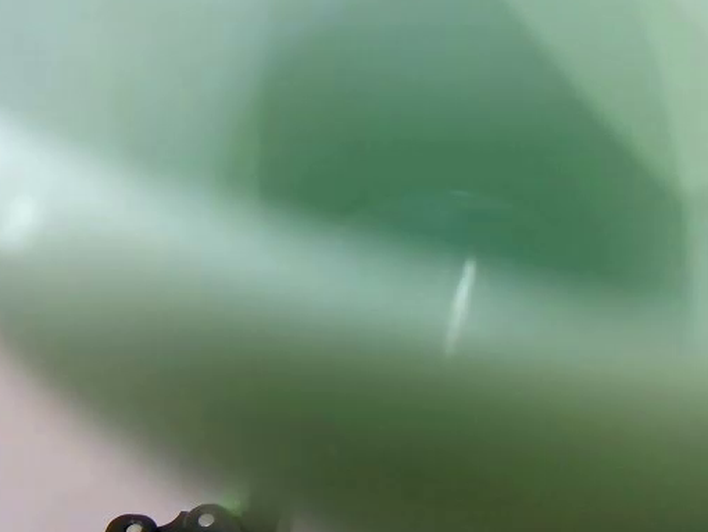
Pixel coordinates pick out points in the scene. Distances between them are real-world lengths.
Between pixel (64, 350) and pixel (77, 352), how far is it?
Roughly 0.005 meters in a straight line.
Please give distance of pixel (367, 364) from pixel (128, 366).
Approximately 0.065 meters.
So how far away from us is pixel (468, 349) in this picture?
About 0.125 meters from the camera.
depth of pixel (533, 446)
Looks like 0.114 meters.
In the actual world, pixel (533, 446) is how far from pixel (468, 349)?
Somewhere around 0.030 meters.
Estimate the camera's range to pixel (128, 366).
Close to 0.126 meters.
Quick one: depth of pixel (367, 364)?
0.124 meters or so.
